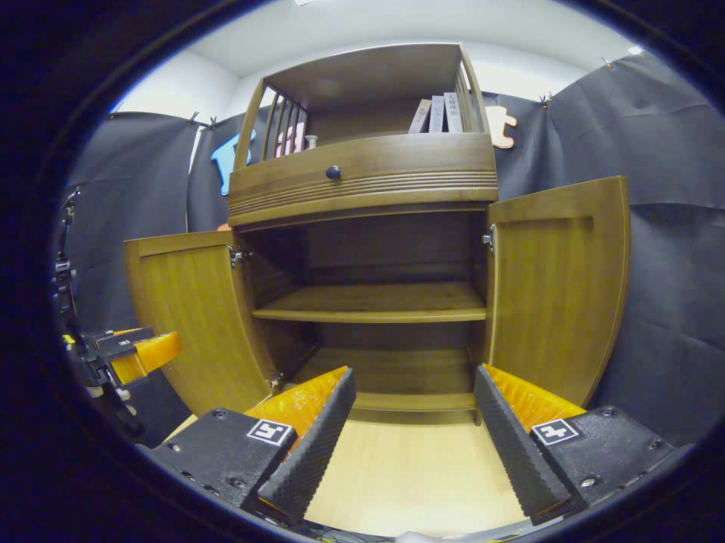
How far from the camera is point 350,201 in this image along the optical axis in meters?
0.413

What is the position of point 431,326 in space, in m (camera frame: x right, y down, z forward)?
(0.224, 0.207, 0.760)

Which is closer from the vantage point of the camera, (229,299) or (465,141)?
(465,141)

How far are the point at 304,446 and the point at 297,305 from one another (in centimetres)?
50.3

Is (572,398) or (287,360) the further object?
(287,360)

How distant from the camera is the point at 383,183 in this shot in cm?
39.5

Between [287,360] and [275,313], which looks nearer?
[275,313]

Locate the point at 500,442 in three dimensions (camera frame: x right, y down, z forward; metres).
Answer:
(0.057, 0.091, 0.071)

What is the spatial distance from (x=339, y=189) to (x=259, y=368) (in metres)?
0.500

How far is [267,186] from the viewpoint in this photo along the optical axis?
17.61 inches

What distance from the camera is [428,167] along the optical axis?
37.3 centimetres

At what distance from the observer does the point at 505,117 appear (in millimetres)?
789

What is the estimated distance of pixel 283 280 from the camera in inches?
26.90

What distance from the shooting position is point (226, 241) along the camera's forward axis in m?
0.465

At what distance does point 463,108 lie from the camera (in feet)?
1.641

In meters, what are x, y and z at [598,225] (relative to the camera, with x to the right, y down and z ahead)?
(0.181, -0.044, 0.120)

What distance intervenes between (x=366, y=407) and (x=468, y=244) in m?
0.592

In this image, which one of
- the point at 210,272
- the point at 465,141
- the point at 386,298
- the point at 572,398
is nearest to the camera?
the point at 572,398

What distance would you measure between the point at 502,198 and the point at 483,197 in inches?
25.79

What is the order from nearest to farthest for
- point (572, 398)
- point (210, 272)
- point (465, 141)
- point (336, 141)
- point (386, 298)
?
1. point (572, 398)
2. point (465, 141)
3. point (210, 272)
4. point (386, 298)
5. point (336, 141)

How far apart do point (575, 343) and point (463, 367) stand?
547 mm

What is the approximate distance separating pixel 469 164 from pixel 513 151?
779mm

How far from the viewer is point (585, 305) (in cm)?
14.1
